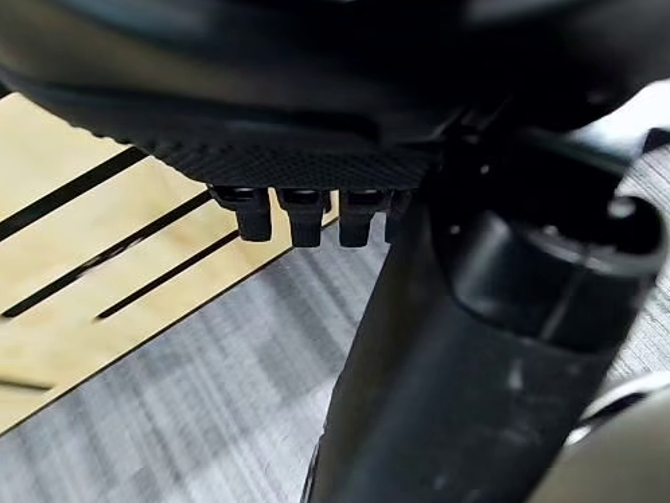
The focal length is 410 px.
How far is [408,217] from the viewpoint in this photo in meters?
0.061

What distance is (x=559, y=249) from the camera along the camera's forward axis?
49 mm

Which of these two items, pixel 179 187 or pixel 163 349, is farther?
pixel 163 349

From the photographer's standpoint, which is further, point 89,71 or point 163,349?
point 163,349

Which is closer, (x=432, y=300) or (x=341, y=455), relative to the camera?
(x=432, y=300)

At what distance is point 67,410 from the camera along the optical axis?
2.241 feet

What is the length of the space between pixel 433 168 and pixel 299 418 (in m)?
0.658

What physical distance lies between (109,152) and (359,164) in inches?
11.73

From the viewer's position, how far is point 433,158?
0.211 ft

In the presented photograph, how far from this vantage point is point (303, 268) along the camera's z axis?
0.737 meters

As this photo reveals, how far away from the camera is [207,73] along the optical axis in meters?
0.052

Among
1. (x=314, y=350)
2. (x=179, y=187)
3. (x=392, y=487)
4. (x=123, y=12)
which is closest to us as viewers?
(x=123, y=12)

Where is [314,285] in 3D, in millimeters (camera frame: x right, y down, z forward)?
(-37, 62, 723)

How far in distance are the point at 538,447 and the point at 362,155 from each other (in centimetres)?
5.3

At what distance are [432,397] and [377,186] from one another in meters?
0.039

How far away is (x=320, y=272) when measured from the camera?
2.399ft

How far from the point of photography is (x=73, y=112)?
0.207 ft

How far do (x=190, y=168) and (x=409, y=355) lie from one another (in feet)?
0.182

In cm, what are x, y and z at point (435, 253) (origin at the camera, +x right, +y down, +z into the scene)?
(1.3, 0.0, 5.3)

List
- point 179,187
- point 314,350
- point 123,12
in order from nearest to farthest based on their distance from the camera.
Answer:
point 123,12 → point 179,187 → point 314,350

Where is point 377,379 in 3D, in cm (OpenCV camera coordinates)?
(0.7, 2.1, 6.4)

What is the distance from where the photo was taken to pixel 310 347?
68.6 centimetres

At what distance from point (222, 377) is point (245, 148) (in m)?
0.681
